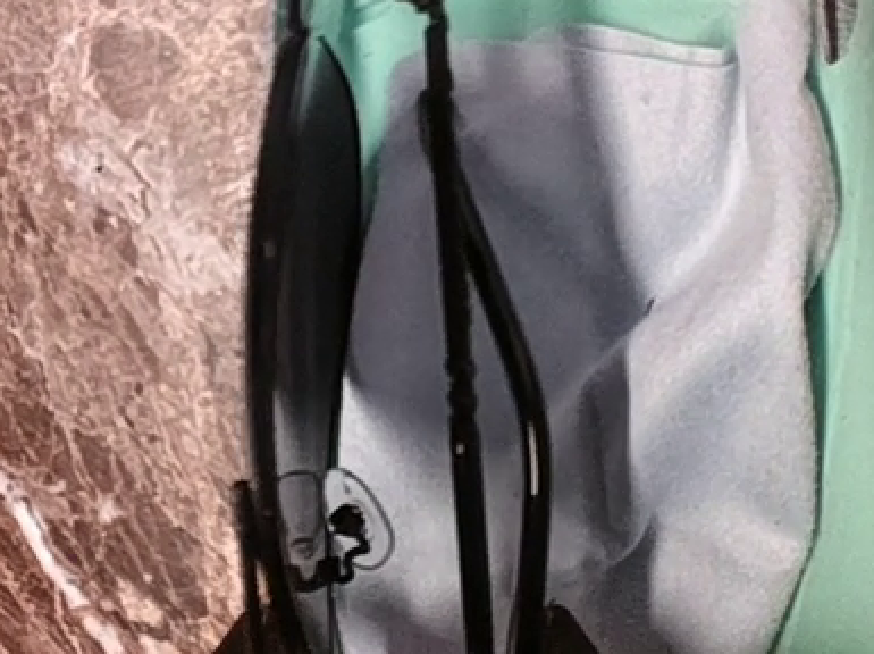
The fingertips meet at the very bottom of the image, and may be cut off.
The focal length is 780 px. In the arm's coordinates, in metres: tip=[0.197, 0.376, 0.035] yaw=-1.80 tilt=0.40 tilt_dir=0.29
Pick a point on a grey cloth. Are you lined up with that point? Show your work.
Grey cloth: pixel (673, 382)
Spot straight below the gripper: (415, 612)
Gap right in the picture ≈ 0.031 m
Gap up in the picture ≈ 0.037 m
Picture right, in the arm's axes = (cos(yaw), sin(yaw)) = (cos(-1.80), sin(-1.80)) = (-0.227, -0.974)
Picture up, in the arm's axes = (-sin(yaw), cos(yaw)) = (0.974, -0.227)
Move = gap right · picture right + gap up · picture up = 0.031 · (-0.227, -0.974) + 0.037 · (0.974, -0.227) = (0.029, -0.039) m
New position = tip + move = (0.197, 0.376) + (0.029, -0.039) = (0.226, 0.337) m
Length of the move = √(0.029² + (-0.039)²) = 0.049 m
Lined up (within 0.02 m)? 0.049 ≥ 0.02, so no
